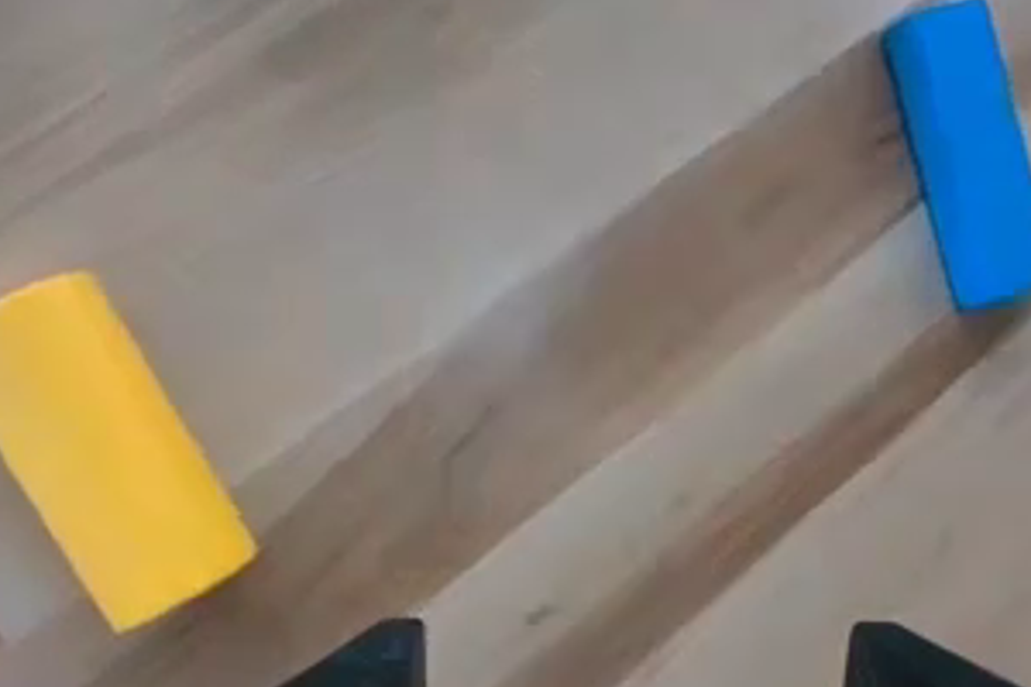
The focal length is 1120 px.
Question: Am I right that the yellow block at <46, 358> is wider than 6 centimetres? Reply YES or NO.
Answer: NO

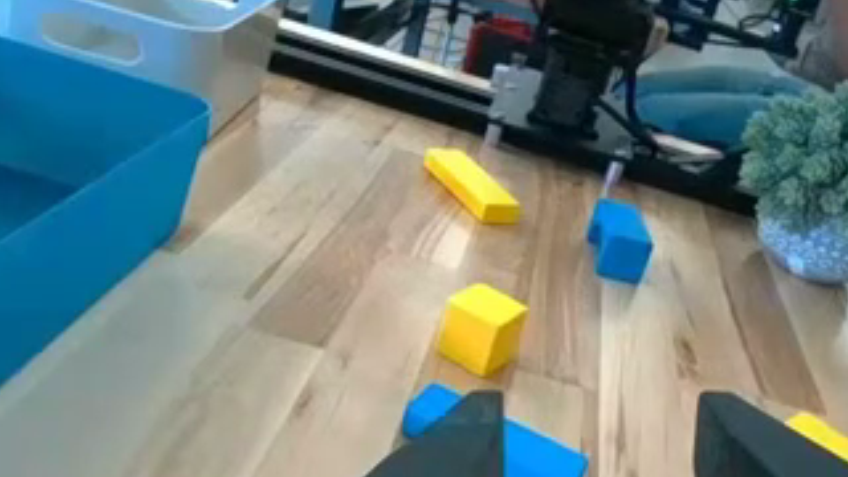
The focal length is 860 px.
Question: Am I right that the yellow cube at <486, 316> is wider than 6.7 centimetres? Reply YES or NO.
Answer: NO

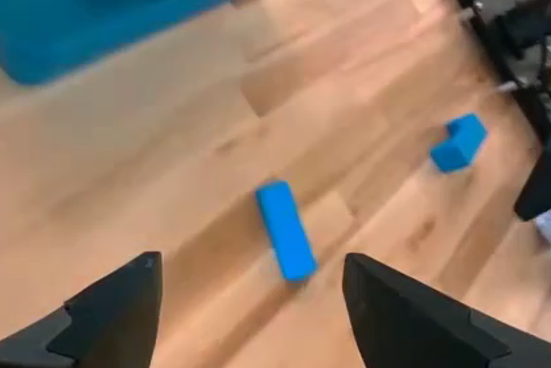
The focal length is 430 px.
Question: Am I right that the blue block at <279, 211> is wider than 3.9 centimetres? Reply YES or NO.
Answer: NO

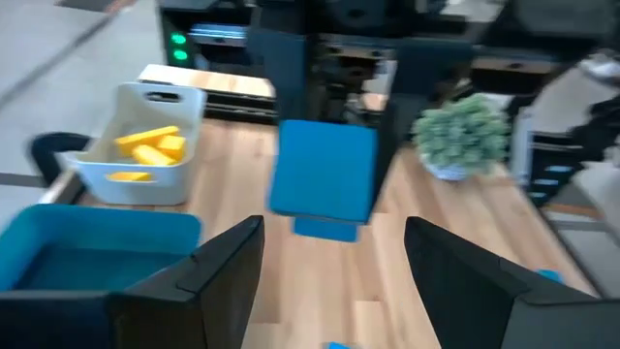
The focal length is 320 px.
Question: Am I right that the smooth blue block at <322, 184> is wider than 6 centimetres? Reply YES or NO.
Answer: NO

